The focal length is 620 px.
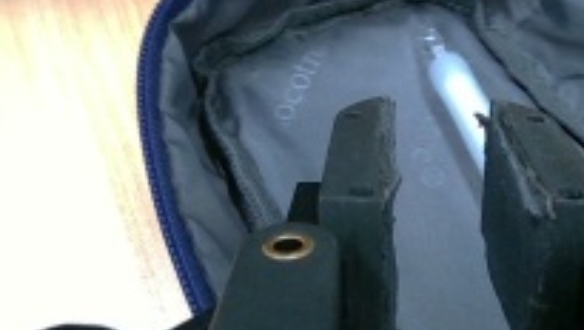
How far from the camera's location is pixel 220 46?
185 millimetres

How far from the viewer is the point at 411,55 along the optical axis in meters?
0.185

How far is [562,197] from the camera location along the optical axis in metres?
0.070

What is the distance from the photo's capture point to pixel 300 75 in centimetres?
18.2

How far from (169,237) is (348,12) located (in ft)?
0.345

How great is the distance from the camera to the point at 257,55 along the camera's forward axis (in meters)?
0.187

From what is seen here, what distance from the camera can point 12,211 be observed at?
188 mm

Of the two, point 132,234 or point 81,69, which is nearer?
point 132,234

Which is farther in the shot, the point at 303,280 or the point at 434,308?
the point at 434,308

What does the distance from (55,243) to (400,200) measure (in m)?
0.094

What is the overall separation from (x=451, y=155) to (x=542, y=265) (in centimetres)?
9.6

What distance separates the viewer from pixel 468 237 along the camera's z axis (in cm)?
15.1

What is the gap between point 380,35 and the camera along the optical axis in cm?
19.0

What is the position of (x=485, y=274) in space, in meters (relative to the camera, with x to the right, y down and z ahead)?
(0.047, 0.027, 0.146)

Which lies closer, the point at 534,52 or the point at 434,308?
the point at 434,308

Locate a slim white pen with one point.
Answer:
[451,95]

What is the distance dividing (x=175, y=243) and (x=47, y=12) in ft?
0.464

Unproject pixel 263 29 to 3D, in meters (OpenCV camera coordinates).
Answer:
(-0.008, -0.041, 0.187)
